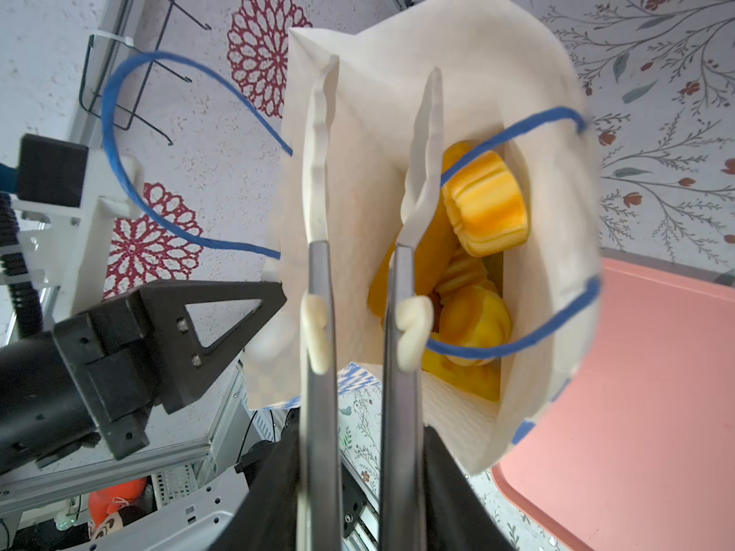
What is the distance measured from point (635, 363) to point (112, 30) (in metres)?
0.66

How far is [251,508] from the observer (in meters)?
0.06

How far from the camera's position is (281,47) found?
1.668 feet

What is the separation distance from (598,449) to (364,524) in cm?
33.3

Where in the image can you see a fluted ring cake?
(487,210)

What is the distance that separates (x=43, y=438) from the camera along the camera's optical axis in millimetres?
145

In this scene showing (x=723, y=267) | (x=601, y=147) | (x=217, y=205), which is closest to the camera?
(x=723, y=267)

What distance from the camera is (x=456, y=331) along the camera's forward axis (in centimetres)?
29.0

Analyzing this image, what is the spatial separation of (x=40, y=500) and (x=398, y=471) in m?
0.78

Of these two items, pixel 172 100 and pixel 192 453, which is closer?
pixel 172 100

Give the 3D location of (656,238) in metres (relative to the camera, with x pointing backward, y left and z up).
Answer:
(-0.315, -0.291, 0.036)

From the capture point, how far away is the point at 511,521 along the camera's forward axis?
1.160ft

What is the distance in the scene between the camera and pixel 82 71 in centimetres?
36.5

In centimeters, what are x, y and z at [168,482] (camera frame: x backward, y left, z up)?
(-70.6, 45.6, -44.3)

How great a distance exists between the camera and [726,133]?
29.6 cm

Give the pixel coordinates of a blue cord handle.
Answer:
(511,129)

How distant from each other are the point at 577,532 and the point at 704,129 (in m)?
0.40

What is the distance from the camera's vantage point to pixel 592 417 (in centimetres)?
32.1

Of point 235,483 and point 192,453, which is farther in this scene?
point 192,453
